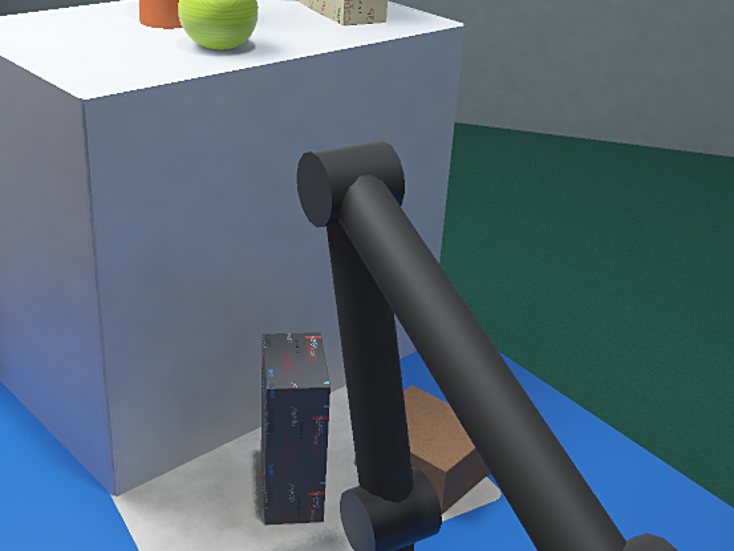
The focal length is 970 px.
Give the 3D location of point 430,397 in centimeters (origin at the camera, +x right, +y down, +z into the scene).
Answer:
(7.4, 14.2, 113.4)

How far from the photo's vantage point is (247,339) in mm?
1090

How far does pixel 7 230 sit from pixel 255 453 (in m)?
0.371

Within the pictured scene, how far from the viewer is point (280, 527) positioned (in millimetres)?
1019

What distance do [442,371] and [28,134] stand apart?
0.528 m

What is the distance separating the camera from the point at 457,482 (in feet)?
3.449

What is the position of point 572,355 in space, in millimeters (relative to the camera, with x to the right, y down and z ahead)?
(557, 216, 2632)

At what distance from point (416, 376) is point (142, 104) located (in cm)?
56.4

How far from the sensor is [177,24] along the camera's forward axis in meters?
1.048

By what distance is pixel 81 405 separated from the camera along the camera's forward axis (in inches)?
40.80

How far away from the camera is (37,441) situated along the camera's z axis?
44.05 inches

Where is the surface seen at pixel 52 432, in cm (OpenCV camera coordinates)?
(-36.6, 18.2, 112.8)

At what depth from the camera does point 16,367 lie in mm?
1155

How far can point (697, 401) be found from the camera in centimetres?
247.4

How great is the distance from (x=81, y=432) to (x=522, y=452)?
2.103ft

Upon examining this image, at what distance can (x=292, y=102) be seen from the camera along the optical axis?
998mm
